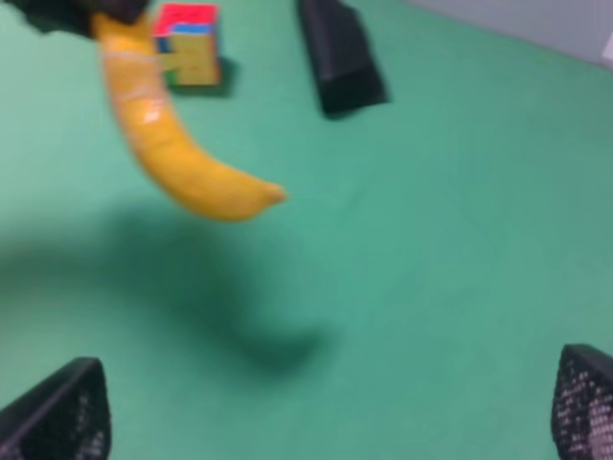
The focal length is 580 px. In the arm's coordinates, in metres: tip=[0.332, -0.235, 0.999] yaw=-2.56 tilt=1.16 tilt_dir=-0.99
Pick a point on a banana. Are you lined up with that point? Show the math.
Banana: at (164, 144)
Spot straight below the gripper: below the image
Gap right in the image ~ -0.076 m
Gap up in the image ~ 0.201 m
Image right, in the arm's axes = (cos(yaw), sin(yaw)) = (cos(-2.56), sin(-2.56)) = (-0.836, -0.549)
Image up, in the arm's axes = (-sin(yaw), cos(yaw)) = (0.549, -0.836)
Move = gap right * image right + gap up * image up = -0.076 * (-0.836, -0.549) + 0.201 * (0.549, -0.836) = (0.174, -0.126) m
Goal = tip + move = (0.332, -0.235) + (0.174, -0.126) = (0.506, -0.361) m
Length of the move = sqrt(0.174**2 + (-0.126)**2) = 0.215 m
Lined up (within 0.02 m)? 0.215 >= 0.02, so no
